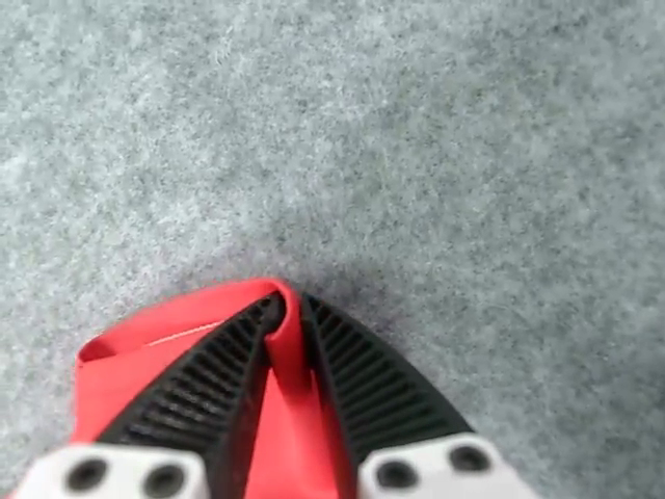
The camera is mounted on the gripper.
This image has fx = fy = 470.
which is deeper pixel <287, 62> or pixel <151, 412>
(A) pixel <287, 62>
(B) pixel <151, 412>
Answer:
A
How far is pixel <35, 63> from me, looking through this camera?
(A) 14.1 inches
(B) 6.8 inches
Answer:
B
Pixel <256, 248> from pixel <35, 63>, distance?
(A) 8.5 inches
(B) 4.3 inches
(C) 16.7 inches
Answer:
B
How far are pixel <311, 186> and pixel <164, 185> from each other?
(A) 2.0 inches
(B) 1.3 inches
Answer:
A
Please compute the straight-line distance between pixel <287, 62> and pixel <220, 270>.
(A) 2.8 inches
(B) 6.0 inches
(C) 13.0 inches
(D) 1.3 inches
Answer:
A
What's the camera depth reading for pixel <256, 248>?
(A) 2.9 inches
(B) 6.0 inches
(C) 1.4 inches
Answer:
B
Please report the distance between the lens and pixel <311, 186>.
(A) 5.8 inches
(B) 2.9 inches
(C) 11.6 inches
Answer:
A
